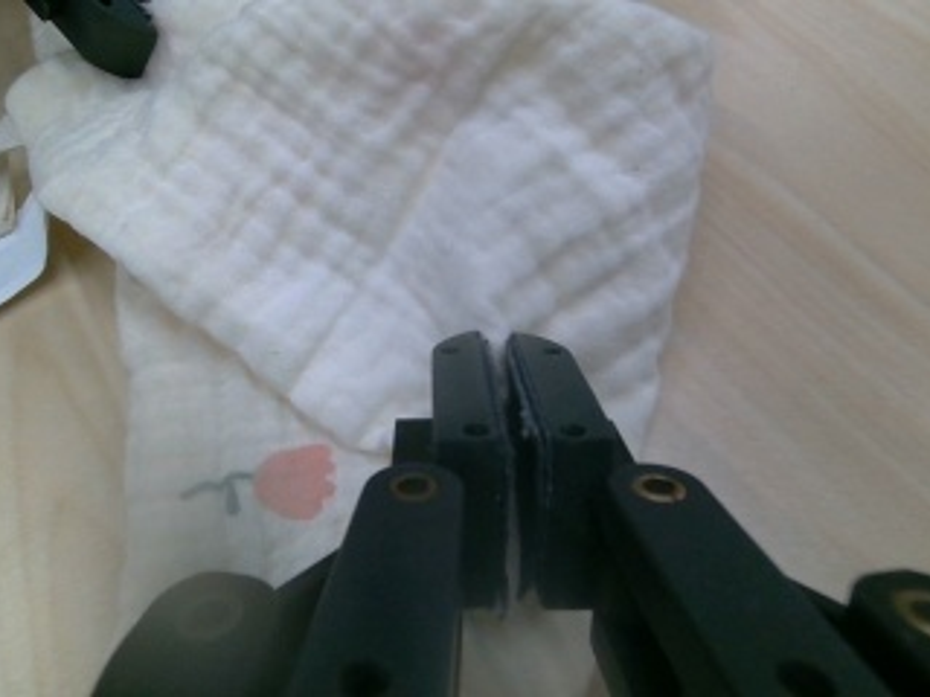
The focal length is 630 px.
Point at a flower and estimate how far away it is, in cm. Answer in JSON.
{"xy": [294, 480], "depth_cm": 9.4}
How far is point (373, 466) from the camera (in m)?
0.094
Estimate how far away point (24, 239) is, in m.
0.150
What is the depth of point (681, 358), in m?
0.113
